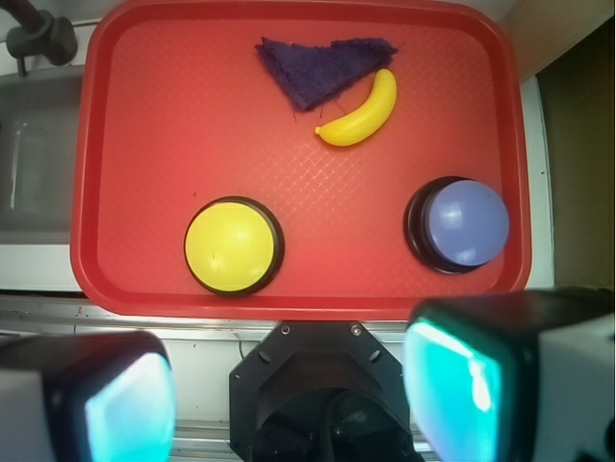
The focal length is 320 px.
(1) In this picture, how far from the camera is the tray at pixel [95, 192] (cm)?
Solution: about 27.4 cm
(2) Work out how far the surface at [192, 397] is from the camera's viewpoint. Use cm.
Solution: about 27.4 cm
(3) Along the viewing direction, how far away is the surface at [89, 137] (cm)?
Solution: about 26.8 cm
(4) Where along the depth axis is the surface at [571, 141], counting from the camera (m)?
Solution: about 0.270 m
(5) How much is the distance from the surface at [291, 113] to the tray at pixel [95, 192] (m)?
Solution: about 0.188 m
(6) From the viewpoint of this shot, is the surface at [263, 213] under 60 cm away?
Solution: yep
